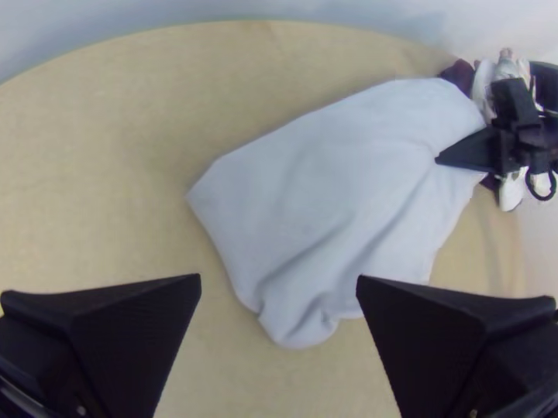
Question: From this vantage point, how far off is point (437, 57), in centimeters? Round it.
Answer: About 46 cm

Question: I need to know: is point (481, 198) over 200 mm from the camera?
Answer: Yes

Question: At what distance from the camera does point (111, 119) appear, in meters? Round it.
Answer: About 0.20 m

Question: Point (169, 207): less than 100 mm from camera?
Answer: No

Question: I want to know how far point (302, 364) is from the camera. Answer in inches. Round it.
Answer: About 9 in

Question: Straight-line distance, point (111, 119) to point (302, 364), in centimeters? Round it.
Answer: About 30 cm

